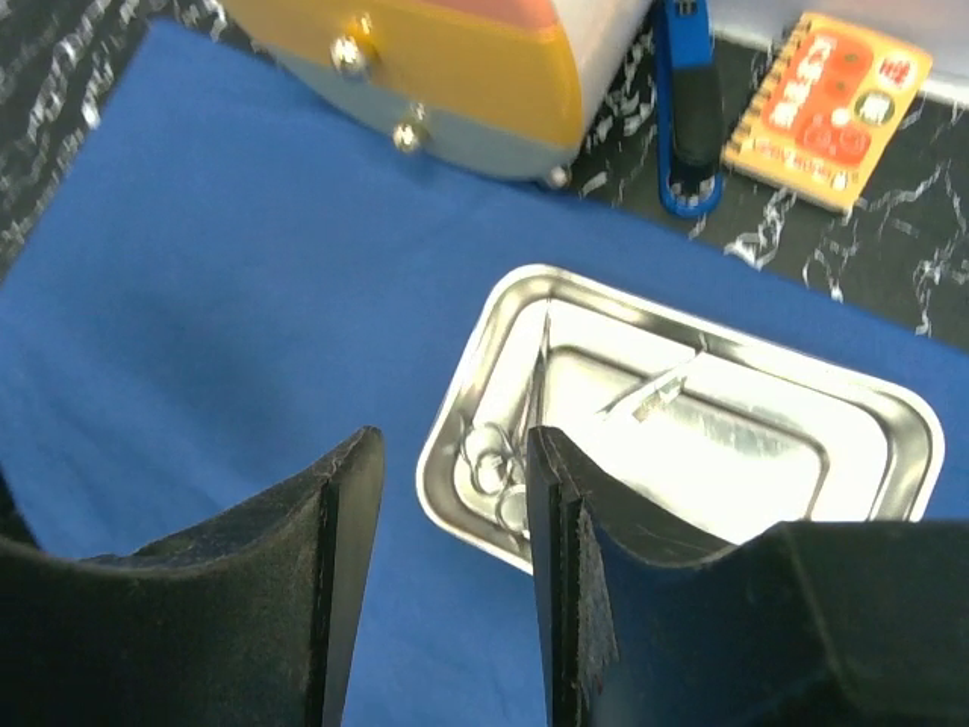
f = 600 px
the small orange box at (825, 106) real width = 8.1 cm
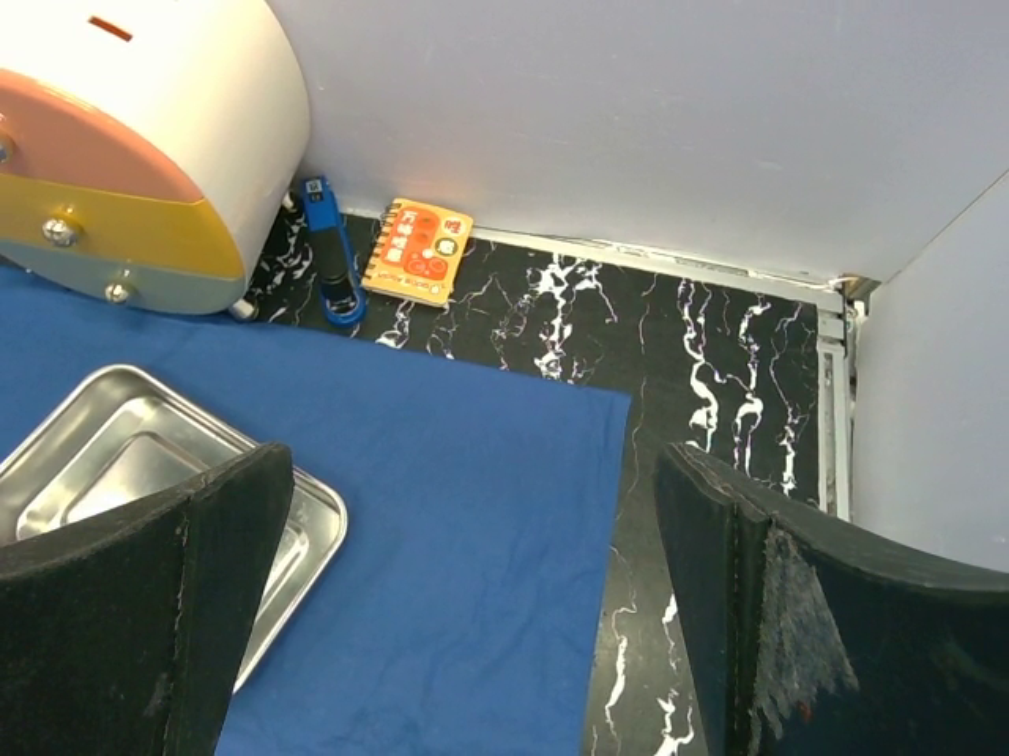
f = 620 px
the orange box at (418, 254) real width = 8.2 cm
